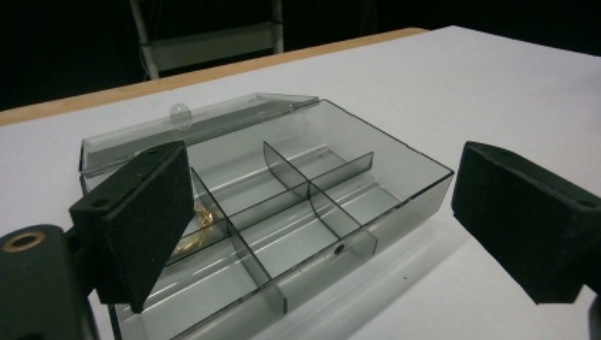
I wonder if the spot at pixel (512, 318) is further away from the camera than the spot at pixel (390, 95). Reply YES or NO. NO
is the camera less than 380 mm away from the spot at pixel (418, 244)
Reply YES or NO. YES
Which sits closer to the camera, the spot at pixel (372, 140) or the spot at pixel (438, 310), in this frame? The spot at pixel (438, 310)
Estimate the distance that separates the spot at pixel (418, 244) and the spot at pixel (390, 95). 235 mm
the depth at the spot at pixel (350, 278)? 175 mm
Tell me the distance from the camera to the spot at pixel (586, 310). 159 mm
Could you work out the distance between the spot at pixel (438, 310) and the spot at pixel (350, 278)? 48 mm
